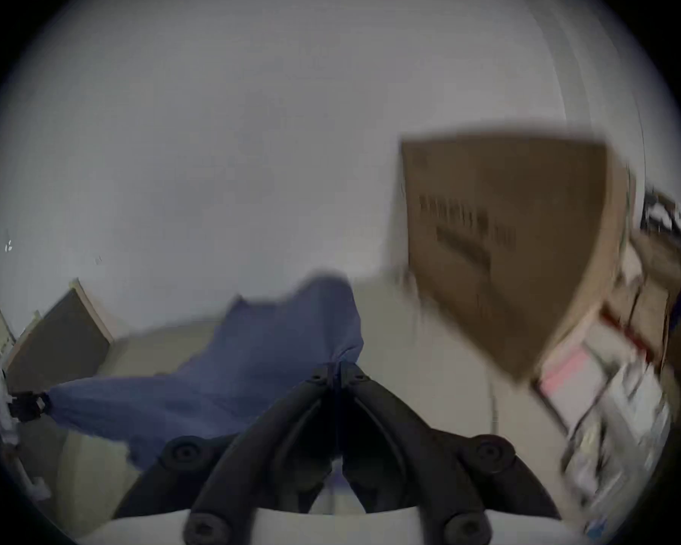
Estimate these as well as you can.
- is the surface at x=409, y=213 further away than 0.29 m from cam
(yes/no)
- yes
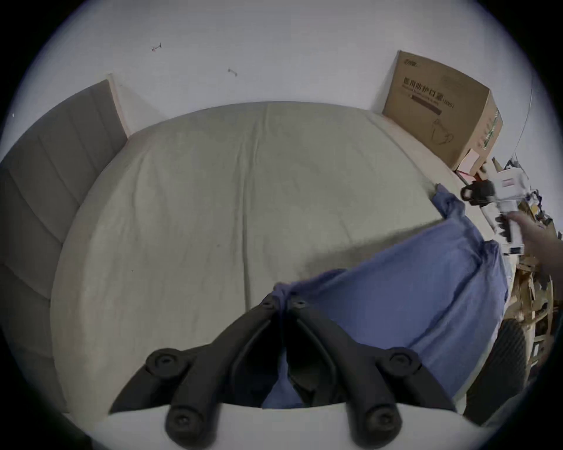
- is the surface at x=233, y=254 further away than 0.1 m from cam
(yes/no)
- yes
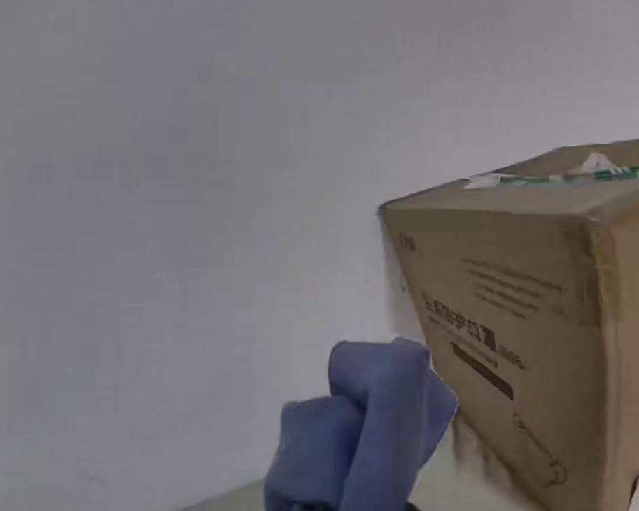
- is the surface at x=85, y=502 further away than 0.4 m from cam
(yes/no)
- yes
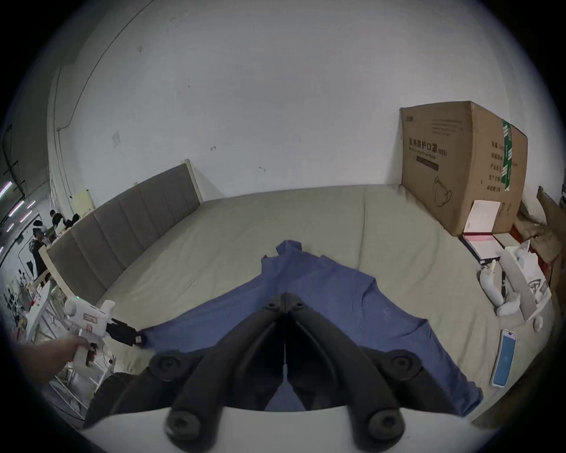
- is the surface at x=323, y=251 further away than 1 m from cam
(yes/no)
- no
